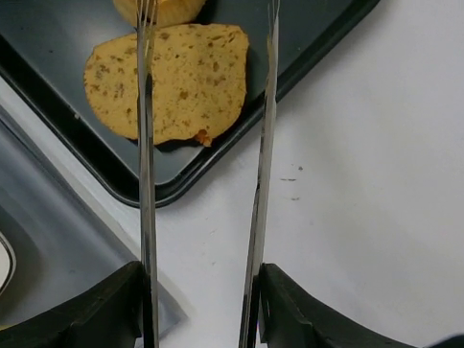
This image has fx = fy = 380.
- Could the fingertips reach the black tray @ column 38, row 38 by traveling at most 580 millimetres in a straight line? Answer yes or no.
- yes
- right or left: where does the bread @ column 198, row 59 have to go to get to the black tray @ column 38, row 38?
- left
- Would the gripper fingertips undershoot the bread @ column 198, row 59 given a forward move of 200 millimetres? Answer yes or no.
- no
